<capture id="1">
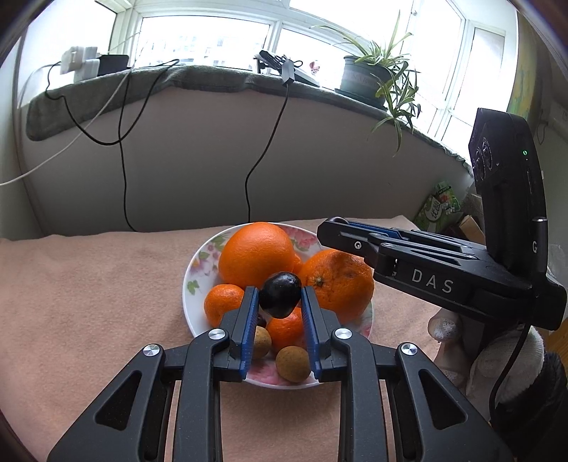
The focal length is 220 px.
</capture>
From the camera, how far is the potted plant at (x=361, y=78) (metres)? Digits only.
0.386

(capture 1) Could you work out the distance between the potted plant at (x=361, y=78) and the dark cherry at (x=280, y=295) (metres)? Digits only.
0.521

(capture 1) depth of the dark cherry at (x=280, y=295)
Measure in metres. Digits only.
0.114

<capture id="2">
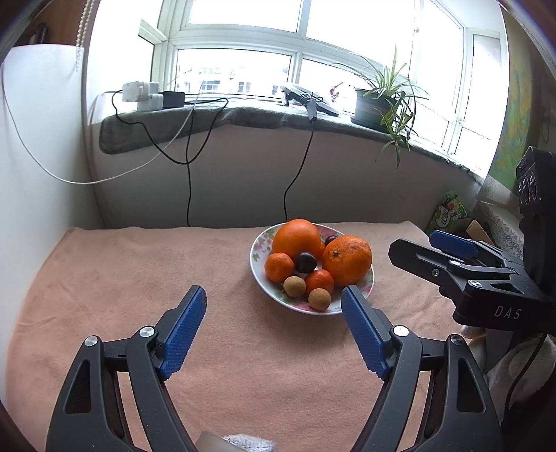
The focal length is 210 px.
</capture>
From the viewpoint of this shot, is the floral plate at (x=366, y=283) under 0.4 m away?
Yes

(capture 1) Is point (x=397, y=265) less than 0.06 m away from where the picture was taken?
No

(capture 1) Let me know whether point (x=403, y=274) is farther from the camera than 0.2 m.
No

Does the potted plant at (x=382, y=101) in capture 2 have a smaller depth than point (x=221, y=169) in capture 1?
No

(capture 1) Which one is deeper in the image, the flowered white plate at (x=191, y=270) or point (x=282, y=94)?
point (x=282, y=94)

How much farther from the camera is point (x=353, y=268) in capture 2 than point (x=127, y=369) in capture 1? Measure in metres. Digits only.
0.202

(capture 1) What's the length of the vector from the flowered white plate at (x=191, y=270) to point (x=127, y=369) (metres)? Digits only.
0.132

